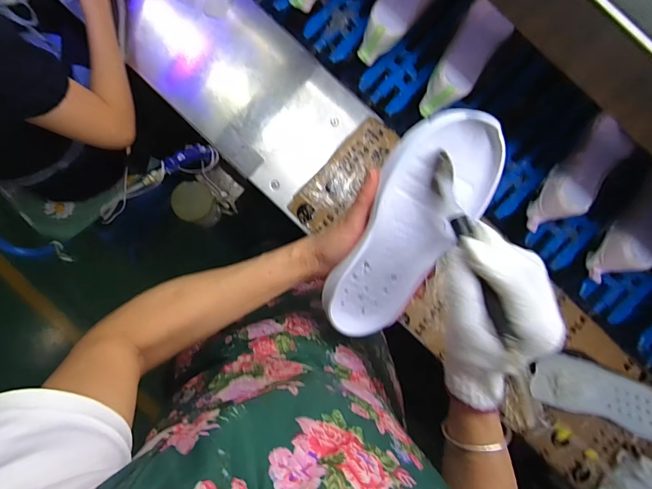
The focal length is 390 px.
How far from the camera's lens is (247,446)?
0.697ft

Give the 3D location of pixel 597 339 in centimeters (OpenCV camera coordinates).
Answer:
(42.5, 15.0, 64.8)

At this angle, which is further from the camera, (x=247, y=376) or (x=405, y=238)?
(x=405, y=238)

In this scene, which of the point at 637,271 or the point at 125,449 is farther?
the point at 637,271

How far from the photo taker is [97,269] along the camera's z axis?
124.5 centimetres

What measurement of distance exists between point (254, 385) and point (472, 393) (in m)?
0.184

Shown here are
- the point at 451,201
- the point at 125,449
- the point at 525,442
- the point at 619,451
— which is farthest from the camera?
the point at 525,442

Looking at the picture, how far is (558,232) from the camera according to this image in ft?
2.314

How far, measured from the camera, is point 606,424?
23.43 inches

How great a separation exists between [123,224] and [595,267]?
4.098 feet

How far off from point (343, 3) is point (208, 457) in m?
0.766

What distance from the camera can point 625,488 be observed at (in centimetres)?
59.1

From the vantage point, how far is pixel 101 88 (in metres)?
0.589

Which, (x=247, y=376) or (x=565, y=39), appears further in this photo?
(x=565, y=39)

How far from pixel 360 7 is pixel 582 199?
499 mm

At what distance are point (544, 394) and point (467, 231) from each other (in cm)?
45.2

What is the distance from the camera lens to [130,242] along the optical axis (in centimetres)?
125.6

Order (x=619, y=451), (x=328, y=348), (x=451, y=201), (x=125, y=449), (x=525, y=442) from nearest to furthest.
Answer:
(x=125, y=449) → (x=451, y=201) → (x=328, y=348) → (x=619, y=451) → (x=525, y=442)

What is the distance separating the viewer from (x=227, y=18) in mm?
676

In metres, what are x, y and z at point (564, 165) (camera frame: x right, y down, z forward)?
(0.388, -0.130, 0.670)

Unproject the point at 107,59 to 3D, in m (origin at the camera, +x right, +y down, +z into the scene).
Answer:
(-0.357, -0.300, 0.600)

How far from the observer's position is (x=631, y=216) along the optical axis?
2.384 feet

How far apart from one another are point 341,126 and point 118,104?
0.373m
